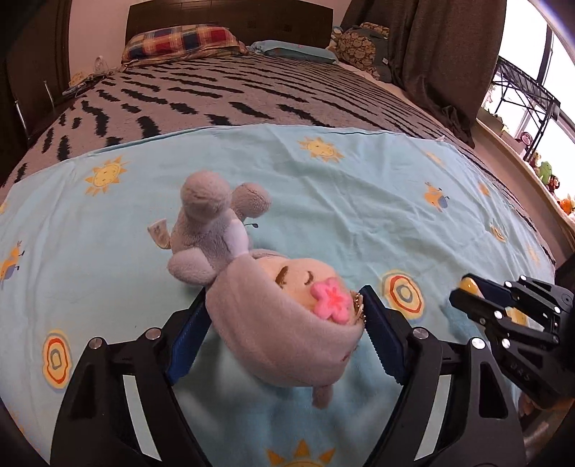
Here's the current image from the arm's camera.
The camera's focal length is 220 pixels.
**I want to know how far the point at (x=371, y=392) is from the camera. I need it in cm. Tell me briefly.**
Looks like 10.9 centimetres.

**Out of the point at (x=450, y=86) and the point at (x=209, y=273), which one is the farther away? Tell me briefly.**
Looks like the point at (x=450, y=86).

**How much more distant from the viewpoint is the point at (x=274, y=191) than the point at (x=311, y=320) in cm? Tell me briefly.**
By about 14.3 centimetres.

